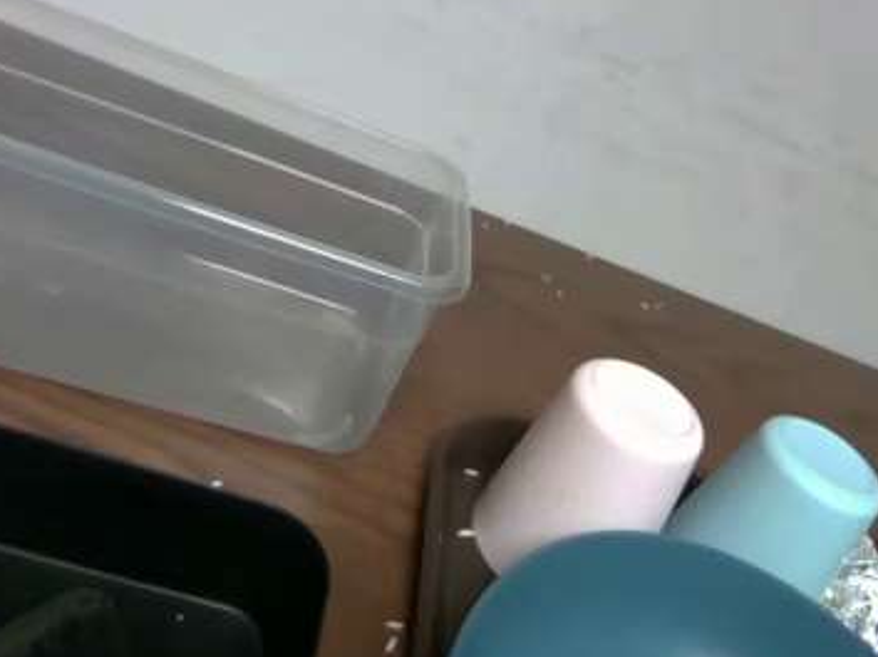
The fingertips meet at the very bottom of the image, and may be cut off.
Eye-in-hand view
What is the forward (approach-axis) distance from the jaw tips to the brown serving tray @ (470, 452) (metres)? around 0.243 meters
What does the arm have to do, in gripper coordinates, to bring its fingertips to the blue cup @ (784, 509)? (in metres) right 0.109 meters, down 0.125 meters and forward 0.184 meters
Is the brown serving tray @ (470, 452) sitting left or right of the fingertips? left
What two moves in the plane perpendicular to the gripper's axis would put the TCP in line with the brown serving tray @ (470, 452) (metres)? left 0.017 meters and down 0.139 meters
